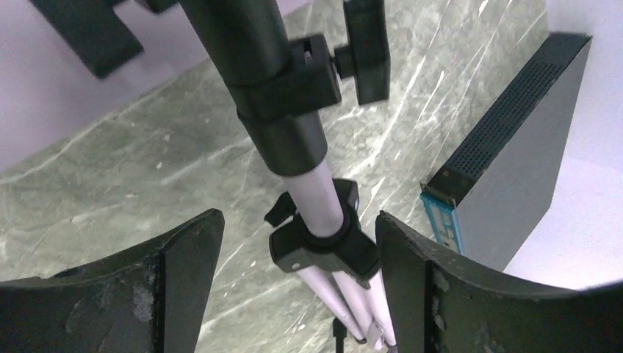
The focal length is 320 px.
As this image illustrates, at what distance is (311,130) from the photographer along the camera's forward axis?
103 millimetres

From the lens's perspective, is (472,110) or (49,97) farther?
(472,110)

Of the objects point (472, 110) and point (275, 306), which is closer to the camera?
point (275, 306)

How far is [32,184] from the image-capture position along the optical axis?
0.136 m

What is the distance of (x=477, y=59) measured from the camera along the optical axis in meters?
0.326

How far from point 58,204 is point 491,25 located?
0.379 meters

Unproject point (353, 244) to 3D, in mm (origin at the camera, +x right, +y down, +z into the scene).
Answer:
(21, 33, 157)

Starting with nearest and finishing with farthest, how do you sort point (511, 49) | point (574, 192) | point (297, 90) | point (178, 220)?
1. point (297, 90)
2. point (178, 220)
3. point (511, 49)
4. point (574, 192)

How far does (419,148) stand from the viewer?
329 millimetres

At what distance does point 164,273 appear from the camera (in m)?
0.090

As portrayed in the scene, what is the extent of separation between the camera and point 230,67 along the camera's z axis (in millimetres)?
83

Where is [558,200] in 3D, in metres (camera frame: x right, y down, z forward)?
(0.593, 0.052, 0.749)

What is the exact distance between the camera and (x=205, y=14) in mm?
72

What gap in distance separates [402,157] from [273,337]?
21.6 centimetres

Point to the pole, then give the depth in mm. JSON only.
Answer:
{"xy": [316, 187], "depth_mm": 126}

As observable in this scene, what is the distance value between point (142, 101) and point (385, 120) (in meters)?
0.189

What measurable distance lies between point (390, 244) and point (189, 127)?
0.389ft

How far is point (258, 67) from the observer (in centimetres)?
8.3
